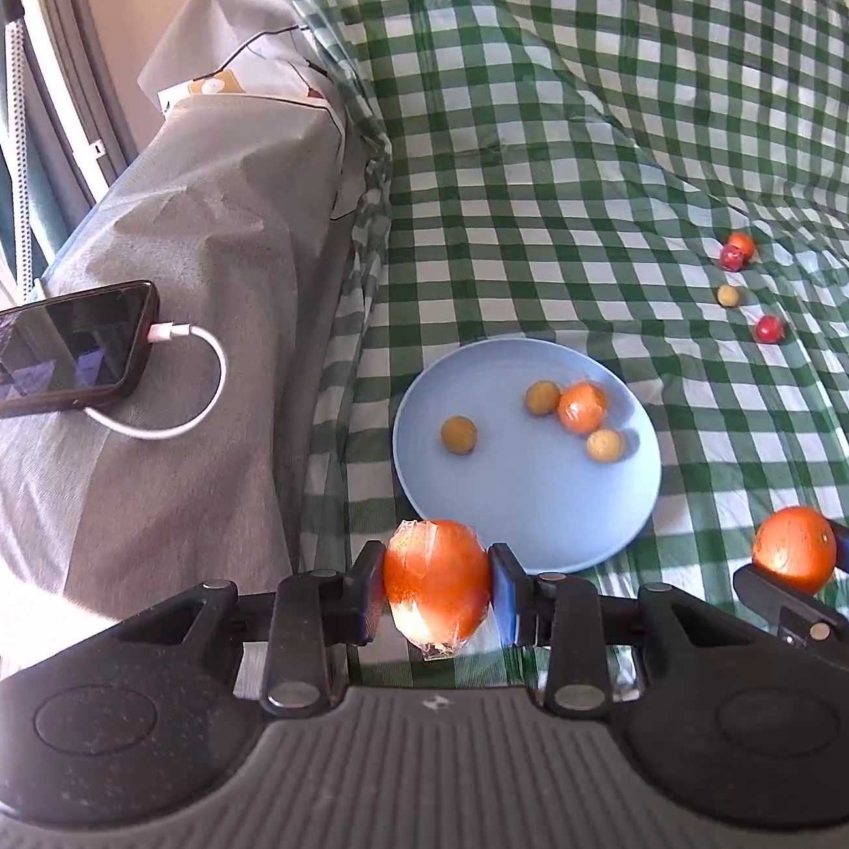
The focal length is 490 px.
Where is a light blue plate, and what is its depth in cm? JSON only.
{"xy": [528, 488], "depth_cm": 34.7}
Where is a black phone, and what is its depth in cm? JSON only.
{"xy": [78, 349], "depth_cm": 19.9}
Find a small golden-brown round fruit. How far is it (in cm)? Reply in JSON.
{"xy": [543, 396], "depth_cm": 37.0}
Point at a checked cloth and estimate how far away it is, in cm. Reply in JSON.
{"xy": [568, 160], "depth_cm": 53.3}
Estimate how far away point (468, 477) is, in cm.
35.0
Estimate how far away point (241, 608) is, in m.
0.090
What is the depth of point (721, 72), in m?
0.465
